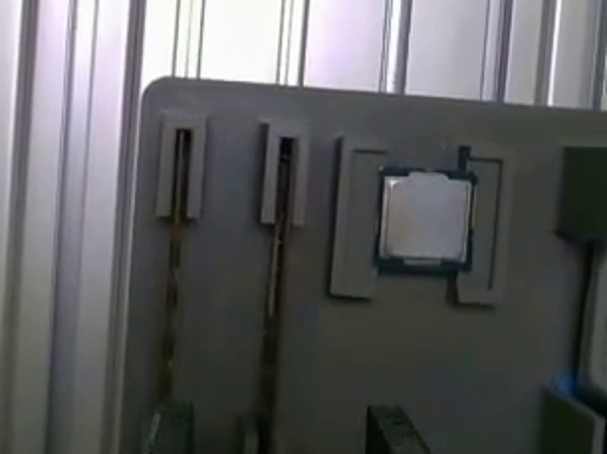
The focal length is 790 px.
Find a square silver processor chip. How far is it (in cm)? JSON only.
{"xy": [425, 221], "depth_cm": 28.3}
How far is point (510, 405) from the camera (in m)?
0.299
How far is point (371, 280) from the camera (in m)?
0.285
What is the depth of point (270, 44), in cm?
29.5
